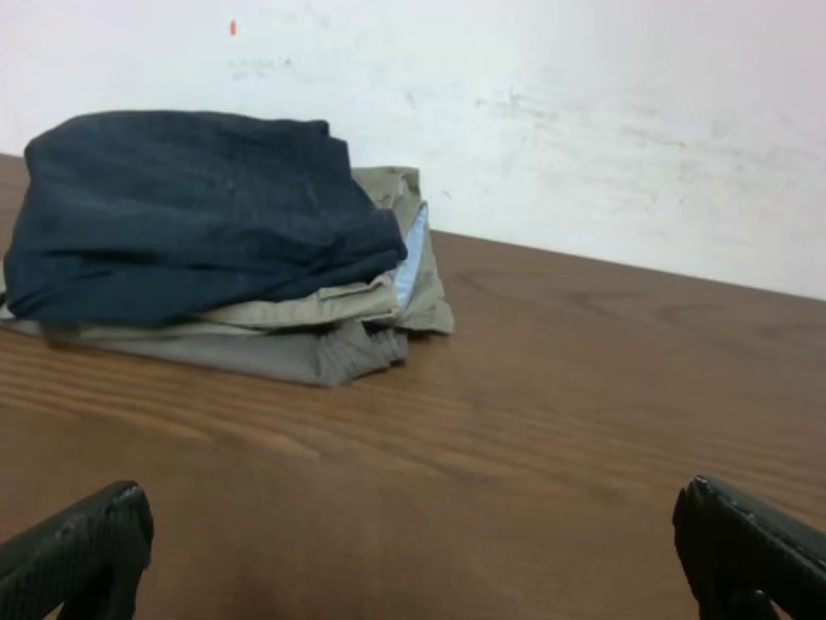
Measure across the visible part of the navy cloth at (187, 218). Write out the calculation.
True size: about 24.2 cm
Edges: (18, 218), (393, 218)
Size in pixels = 393 - 18 = 375 px
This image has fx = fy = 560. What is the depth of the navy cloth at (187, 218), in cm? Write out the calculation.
Distance from the camera = focal length * true size / size in pixels = 560 * 24.2 / 375 = 36.1 cm
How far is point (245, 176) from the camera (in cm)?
45.6
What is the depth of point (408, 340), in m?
0.432
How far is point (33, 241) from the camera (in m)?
0.332
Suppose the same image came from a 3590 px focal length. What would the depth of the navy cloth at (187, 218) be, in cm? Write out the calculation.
Distance from the camera = focal length * true size / size in pixels = 3590 * 24.2 / 375 = 231.7 cm
